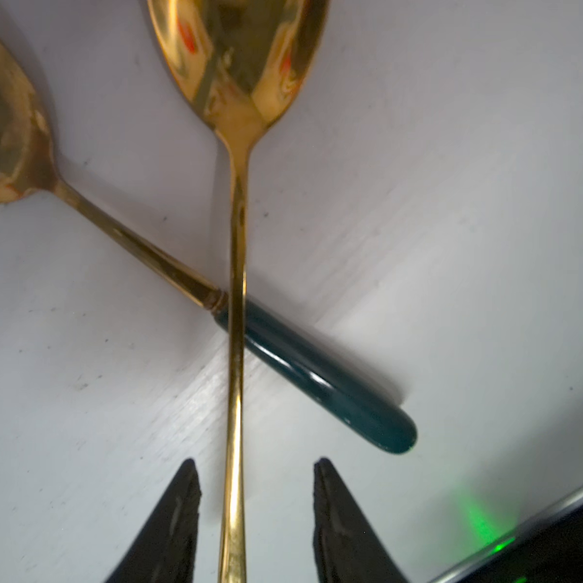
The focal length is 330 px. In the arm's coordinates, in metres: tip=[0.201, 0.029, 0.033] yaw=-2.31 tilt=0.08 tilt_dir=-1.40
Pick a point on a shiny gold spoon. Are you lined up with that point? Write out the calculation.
Shiny gold spoon: at (224, 51)
Spot straight below the gripper: (249, 422)
Offset right in the picture ≈ -0.006 m
Offset up in the picture ≈ 0.100 m
Picture right, in the arm's axes = (cos(yaw), sin(yaw)) = (cos(-2.31), sin(-2.31)) = (-0.674, -0.739)
Picture up, in the arm's axes = (-sin(yaw), cos(yaw)) = (0.739, -0.674)
Move = offset right * picture right + offset up * picture up = -0.006 * (-0.674, -0.739) + 0.100 * (0.739, -0.674) = (0.078, -0.063) m
Goal = tip + move = (0.201, 0.029) + (0.078, -0.063) = (0.279, -0.034) m
Length of the move = sqrt(0.078^2 + (-0.063)^2) = 0.100 m
Lined up (within 0.02 m)? 0.100 >= 0.02, so no
